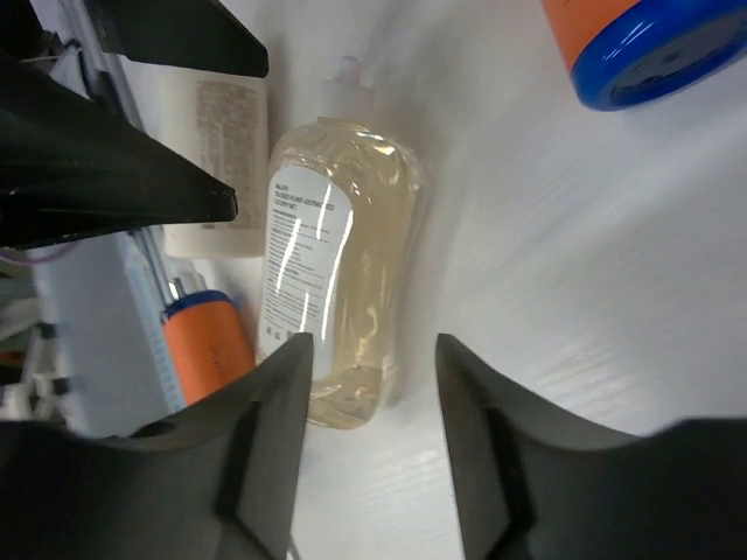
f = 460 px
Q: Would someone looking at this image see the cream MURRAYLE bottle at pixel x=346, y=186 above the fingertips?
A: Yes.
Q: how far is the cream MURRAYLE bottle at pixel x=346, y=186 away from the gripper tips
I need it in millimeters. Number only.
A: 95
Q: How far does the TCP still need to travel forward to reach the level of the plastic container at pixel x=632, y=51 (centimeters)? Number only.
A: 5.0
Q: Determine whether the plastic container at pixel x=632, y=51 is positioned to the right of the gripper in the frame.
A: Yes.
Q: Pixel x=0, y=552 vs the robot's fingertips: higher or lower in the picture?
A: Lower.
